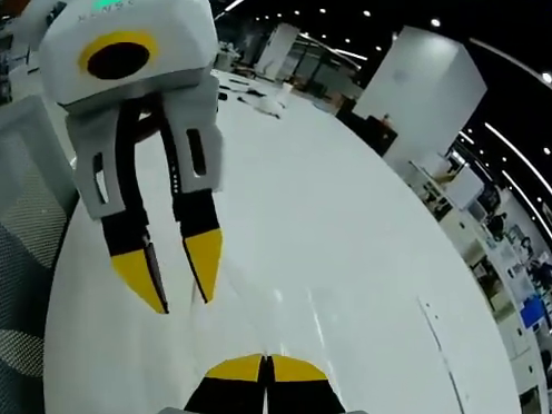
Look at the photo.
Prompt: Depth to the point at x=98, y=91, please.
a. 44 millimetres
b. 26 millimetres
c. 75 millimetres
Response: c

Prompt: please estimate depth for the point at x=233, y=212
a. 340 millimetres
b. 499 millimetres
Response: a

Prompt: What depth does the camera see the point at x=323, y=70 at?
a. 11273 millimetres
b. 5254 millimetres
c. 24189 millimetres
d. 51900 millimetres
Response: b

